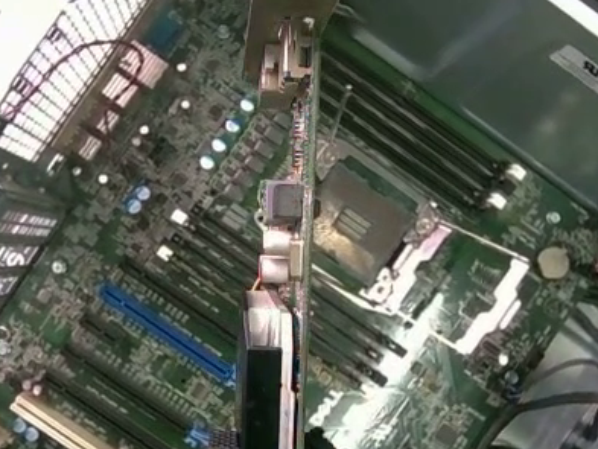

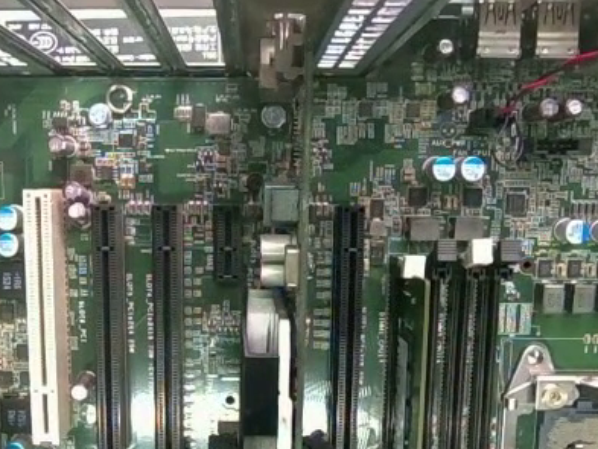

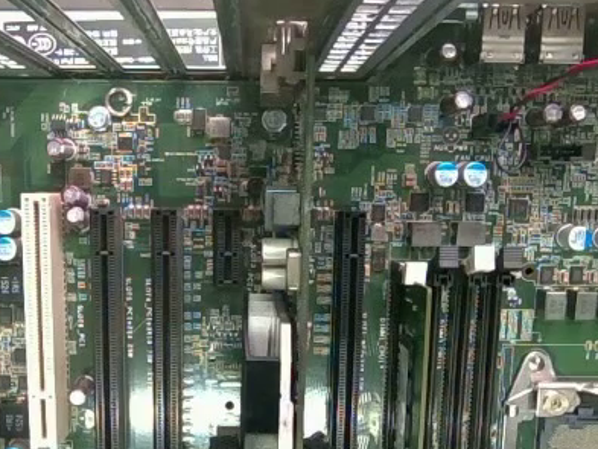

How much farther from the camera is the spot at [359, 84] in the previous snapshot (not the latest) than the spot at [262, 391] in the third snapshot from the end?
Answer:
3.2in.
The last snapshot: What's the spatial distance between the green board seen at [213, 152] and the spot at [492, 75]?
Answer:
3.7in.
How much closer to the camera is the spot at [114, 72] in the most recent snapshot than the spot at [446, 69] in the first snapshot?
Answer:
5.8in.
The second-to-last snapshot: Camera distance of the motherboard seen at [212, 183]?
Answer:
8.1in.
